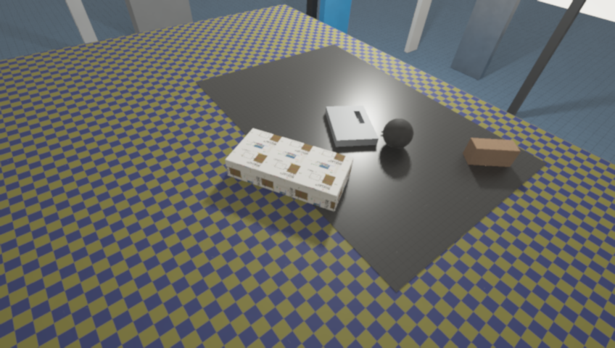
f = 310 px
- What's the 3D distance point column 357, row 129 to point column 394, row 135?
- around 7.9 cm
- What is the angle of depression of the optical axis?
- around 45 deg
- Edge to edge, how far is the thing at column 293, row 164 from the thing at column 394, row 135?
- around 9.7 cm
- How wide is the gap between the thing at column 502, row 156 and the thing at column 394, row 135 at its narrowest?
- around 10.3 cm
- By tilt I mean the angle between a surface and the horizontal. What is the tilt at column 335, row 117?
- around 0 deg
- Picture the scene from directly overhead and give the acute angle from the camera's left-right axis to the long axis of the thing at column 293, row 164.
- around 22 deg
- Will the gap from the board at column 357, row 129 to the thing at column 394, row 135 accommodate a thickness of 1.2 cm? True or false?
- false
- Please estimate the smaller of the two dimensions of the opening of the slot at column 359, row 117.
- around 1.3 cm
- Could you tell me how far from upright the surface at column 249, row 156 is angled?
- around 90 deg
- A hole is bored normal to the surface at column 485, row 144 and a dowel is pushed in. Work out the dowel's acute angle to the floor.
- around 90 deg
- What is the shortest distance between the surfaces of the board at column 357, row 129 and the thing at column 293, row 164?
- around 5.8 cm
